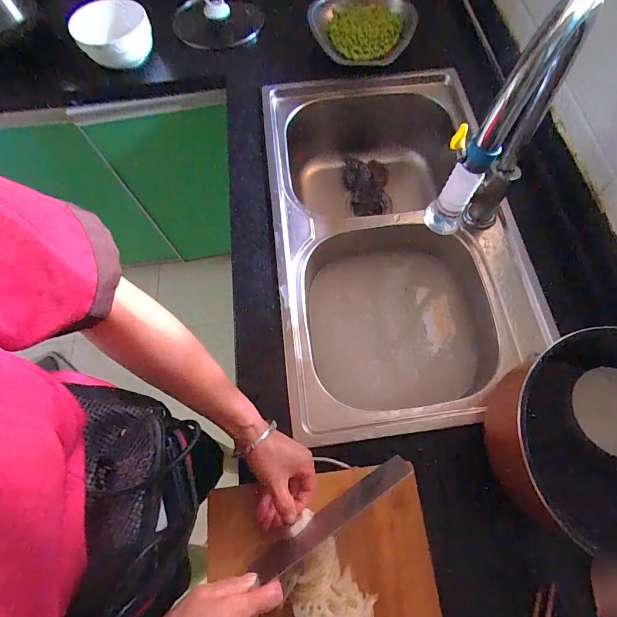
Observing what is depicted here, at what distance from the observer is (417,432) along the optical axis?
486 millimetres

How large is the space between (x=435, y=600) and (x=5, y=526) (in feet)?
1.366

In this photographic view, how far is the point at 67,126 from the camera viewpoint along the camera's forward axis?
88.7 cm

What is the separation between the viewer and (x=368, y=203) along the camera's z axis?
870 mm

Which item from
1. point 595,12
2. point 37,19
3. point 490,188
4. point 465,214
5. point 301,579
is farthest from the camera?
point 37,19

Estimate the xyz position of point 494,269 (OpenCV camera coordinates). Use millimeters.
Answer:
(311, -64, 582)

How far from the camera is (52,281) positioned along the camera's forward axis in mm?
275

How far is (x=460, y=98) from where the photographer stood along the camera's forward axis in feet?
2.477

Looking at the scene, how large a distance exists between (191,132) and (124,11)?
248 mm

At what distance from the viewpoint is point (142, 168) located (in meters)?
0.948

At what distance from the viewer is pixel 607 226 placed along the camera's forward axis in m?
0.507

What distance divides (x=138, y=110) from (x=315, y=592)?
0.925 m

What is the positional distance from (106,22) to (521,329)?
3.167 feet

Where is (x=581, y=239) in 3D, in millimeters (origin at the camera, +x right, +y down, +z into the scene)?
(427, -106, 534)

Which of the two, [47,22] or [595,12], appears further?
[47,22]

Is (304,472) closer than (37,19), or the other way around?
(304,472)

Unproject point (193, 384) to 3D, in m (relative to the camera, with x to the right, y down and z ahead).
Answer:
(-0.114, 0.078, 0.381)

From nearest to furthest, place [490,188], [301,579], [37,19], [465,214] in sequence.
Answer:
1. [301,579]
2. [490,188]
3. [465,214]
4. [37,19]

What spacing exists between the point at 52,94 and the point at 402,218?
2.581 feet

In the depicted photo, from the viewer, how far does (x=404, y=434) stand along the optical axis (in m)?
0.487

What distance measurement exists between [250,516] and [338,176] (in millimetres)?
713

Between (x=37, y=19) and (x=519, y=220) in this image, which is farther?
(x=37, y=19)

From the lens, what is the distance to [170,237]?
4.068ft
